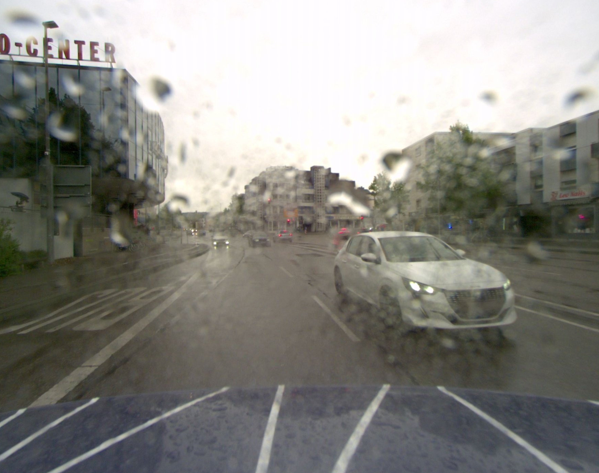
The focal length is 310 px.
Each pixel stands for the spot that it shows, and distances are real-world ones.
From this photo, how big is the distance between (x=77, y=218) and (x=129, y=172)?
4685mm

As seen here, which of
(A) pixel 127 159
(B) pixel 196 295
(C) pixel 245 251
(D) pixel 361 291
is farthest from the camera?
(C) pixel 245 251

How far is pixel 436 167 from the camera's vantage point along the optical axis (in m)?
29.2

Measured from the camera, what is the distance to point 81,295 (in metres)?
8.17

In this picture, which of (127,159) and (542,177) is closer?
(127,159)

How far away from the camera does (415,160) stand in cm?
5039

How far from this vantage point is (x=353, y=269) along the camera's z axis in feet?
20.1

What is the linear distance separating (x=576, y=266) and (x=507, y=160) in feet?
81.6

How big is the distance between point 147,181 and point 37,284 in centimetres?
1378

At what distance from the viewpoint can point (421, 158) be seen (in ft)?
159

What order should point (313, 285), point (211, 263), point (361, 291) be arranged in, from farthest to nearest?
point (211, 263) > point (313, 285) > point (361, 291)

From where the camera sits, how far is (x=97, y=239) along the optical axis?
22172mm

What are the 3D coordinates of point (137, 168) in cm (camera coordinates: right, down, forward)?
(-1108, -458, 2040)

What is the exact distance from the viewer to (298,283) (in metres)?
9.47

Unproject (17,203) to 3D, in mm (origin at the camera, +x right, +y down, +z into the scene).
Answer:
(-15311, -1764, 15955)

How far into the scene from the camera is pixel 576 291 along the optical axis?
755 centimetres

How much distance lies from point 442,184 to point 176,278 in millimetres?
26537

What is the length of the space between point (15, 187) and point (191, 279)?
15347 mm

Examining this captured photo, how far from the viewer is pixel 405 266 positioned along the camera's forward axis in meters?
5.63

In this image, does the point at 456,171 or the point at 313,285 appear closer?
the point at 313,285

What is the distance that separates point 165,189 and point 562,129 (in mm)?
34089

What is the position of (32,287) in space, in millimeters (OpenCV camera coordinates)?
(-8769, 1676, 9741)

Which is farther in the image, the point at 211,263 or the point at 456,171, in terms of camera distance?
the point at 456,171
